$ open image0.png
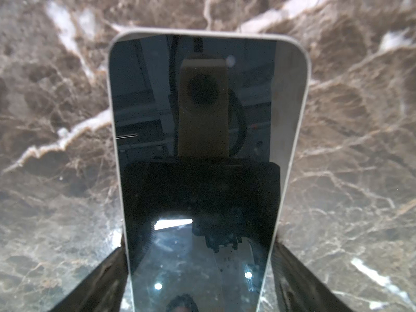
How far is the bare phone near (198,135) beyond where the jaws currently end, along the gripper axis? roughly 8 mm
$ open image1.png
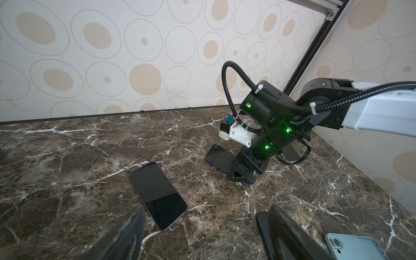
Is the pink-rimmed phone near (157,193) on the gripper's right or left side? left
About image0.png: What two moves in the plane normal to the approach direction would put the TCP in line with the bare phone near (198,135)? right 1 mm and up 61 mm
